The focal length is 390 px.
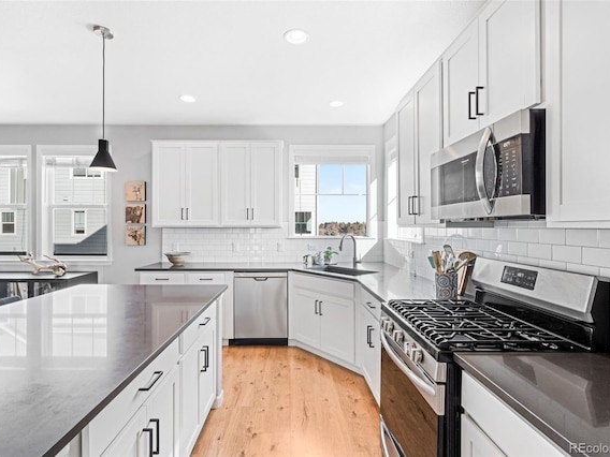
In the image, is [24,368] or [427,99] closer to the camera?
[24,368]

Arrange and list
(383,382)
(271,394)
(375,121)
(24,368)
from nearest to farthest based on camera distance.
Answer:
(24,368)
(383,382)
(271,394)
(375,121)

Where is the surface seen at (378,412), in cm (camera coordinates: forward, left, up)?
(270, -51, -127)

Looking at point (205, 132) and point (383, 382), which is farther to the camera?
point (205, 132)

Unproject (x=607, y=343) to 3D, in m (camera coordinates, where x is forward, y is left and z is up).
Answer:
(1.37, -1.04, -0.40)

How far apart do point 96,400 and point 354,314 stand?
2652 millimetres

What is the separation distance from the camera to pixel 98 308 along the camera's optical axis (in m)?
1.96

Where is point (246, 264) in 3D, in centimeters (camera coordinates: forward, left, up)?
(449, 68, -42)

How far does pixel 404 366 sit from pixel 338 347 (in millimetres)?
1958

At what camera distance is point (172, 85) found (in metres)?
3.38

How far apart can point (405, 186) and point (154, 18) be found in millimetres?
1981

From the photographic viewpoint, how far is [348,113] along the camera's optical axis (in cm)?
422

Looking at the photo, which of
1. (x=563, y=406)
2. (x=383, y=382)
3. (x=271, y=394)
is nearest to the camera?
(x=563, y=406)

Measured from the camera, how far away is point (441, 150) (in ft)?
6.84

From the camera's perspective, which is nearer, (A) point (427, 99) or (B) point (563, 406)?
(B) point (563, 406)

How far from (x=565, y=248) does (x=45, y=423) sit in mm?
1873

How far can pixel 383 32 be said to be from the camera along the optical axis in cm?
248

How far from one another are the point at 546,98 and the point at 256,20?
5.55 ft

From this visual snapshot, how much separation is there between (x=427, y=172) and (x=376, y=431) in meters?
1.66

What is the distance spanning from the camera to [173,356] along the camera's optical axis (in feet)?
5.57

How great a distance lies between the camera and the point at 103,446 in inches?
40.3

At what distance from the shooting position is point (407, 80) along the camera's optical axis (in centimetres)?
331

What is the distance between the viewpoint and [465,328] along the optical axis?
5.13 ft
